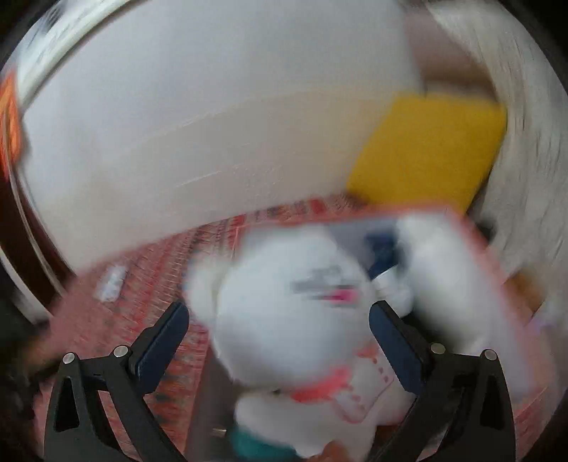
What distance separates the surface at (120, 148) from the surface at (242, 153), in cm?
about 39.9 centimeters
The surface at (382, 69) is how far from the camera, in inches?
about 17.2 inches
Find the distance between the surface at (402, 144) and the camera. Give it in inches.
about 16.5 inches
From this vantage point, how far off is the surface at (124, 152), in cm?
about 51.5 centimeters
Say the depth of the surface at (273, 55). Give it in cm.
about 41.6 centimeters
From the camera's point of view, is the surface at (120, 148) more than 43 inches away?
no
